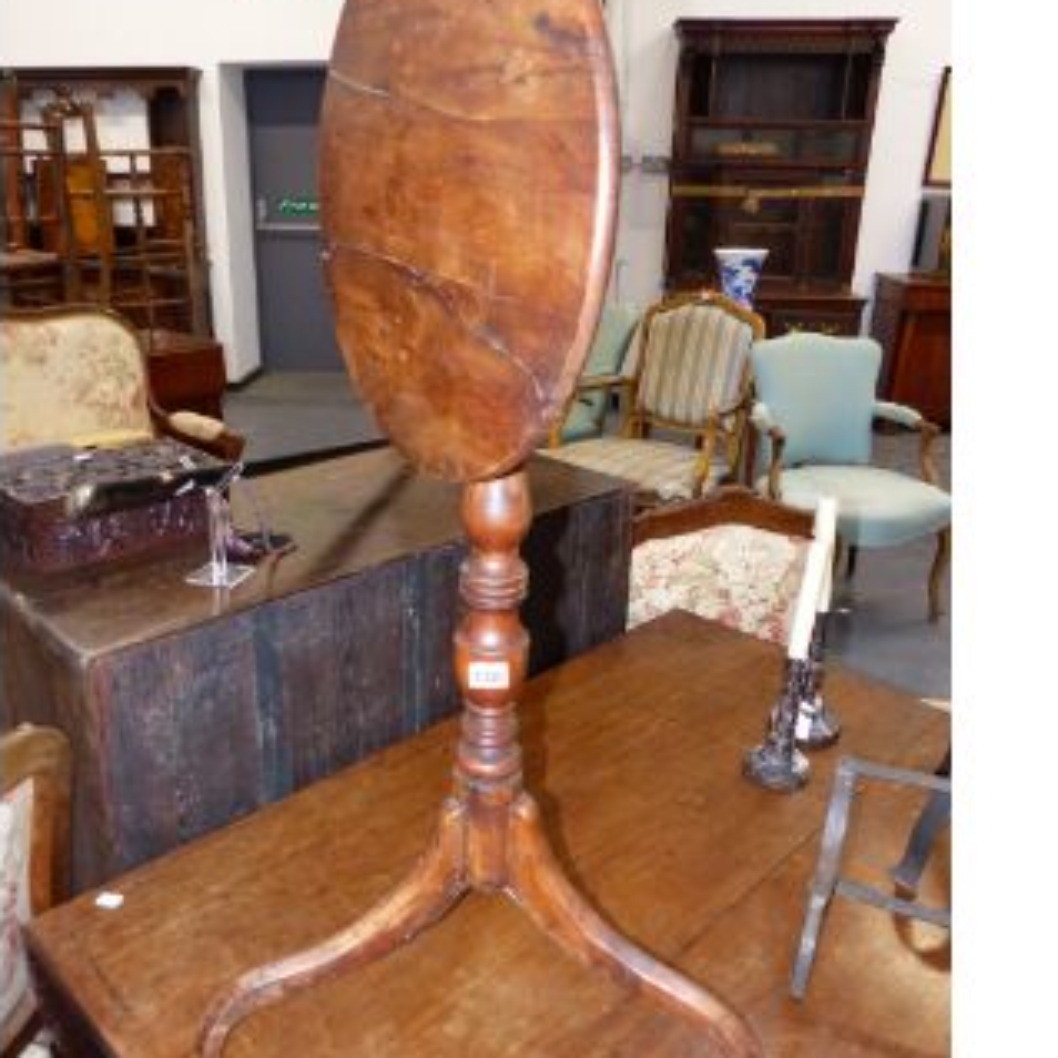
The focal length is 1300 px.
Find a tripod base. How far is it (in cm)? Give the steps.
Pixel: (533, 886)
Edges: (247, 973), (753, 1033)
Span in the image = sqrt((753 - 247)^2 + (1033 - 973)^2) = 510 px
True span ≈ 43.0 cm
Distance from the camera = focal length * true span / span in the image = 1300 * 43.0 / 510 = 109.6 cm
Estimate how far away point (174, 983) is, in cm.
111.5
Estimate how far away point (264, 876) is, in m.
1.244
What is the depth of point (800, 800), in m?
1.378
